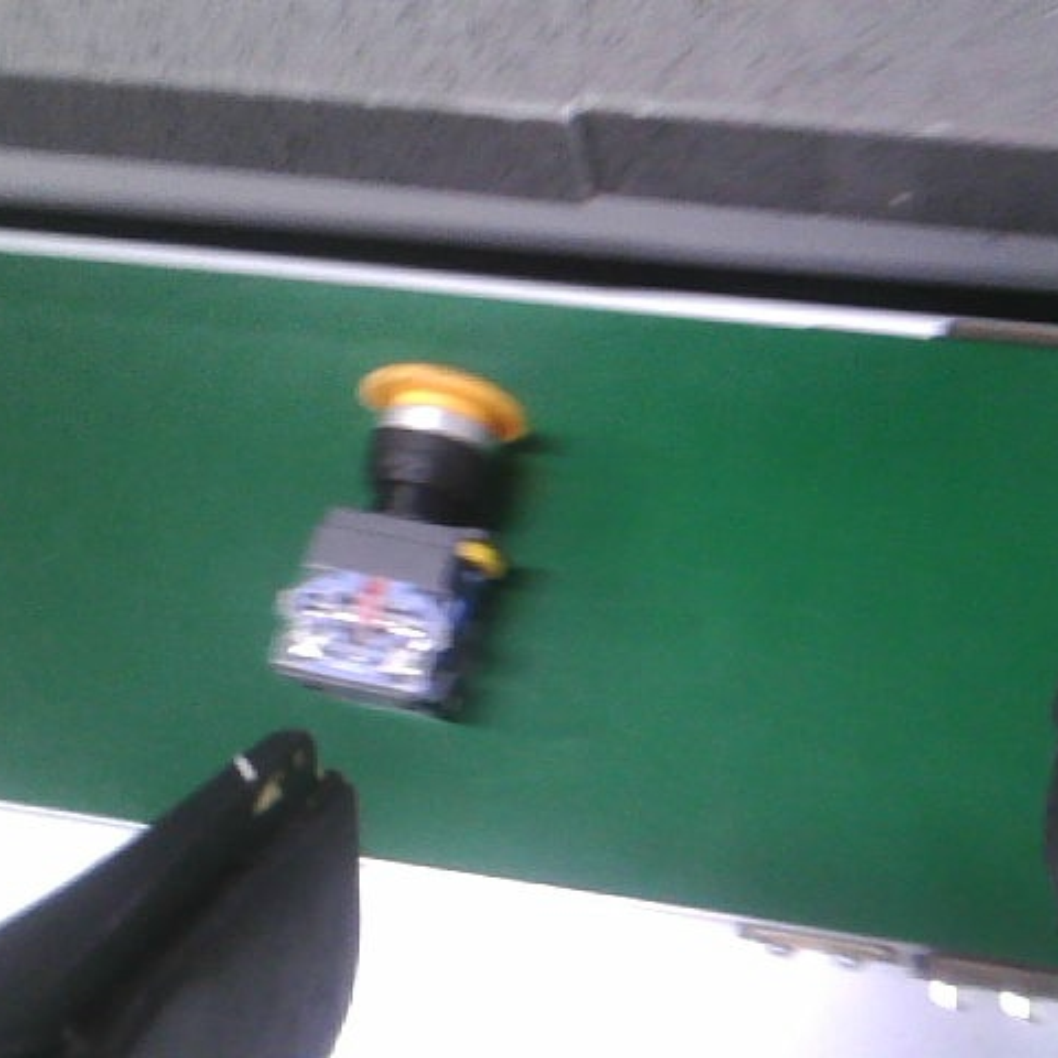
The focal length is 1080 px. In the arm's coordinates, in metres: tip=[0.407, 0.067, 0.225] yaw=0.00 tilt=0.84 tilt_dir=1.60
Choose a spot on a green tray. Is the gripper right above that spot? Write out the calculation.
Green tray: at (821, 560)
Where the gripper would land: (719, 934)
Offset right in the picture ~ 0.027 m
Offset up in the picture ~ 0.083 m
Picture right, in the arm's axes = (cos(yaw), sin(yaw)) = (cos(0.00), sin(0.00)) = (1.000, 0.000)
Picture up, in the arm's axes = (-sin(yaw), cos(yaw)) = (0.000, 1.000)
Move = offset right * picture right + offset up * picture up = 0.027 * (1.000, 0.000) + 0.083 * (0.000, 1.000) = (0.027, 0.083) m
New position = tip + move = (0.407, 0.067) + (0.027, 0.083) = (0.434, 0.150) m
Distance to move = sqrt(0.027**2 + 0.083**2) = 0.087 m
Lined up (within 0.02 m)? 0.087 >= 0.02, so no
